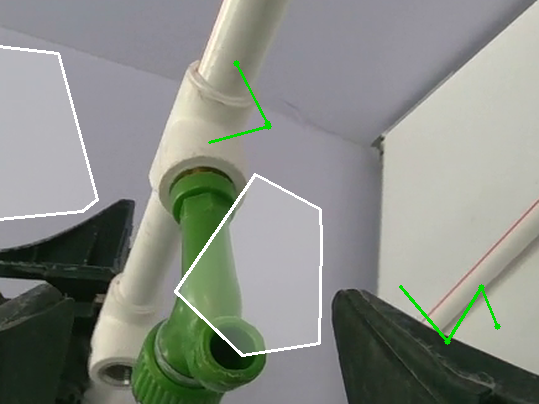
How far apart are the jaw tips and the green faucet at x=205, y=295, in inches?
Approx. 1.1 in.
